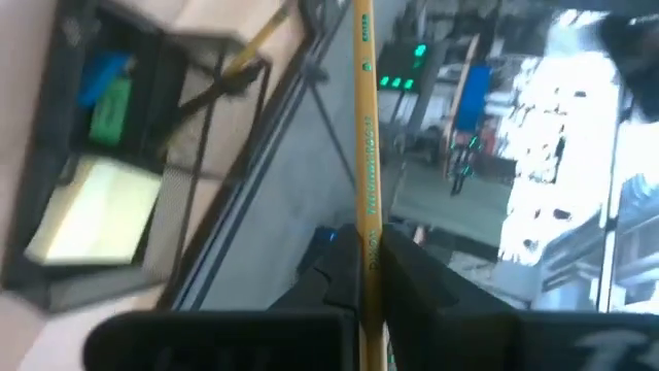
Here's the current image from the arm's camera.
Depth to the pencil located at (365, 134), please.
0.102 meters.
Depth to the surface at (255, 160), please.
0.425 meters.
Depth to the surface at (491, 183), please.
3.243 meters.
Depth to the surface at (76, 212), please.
0.237 meters.
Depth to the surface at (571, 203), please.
2.947 meters.
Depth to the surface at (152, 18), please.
0.273 meters.
